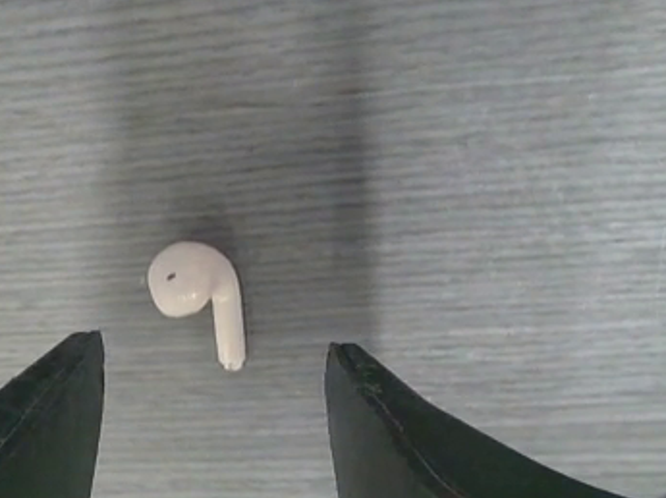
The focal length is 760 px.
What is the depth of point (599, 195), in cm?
15.2
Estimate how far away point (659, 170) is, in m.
0.149
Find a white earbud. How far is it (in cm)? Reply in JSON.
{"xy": [190, 273], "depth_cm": 15.9}
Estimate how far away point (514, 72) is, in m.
0.148
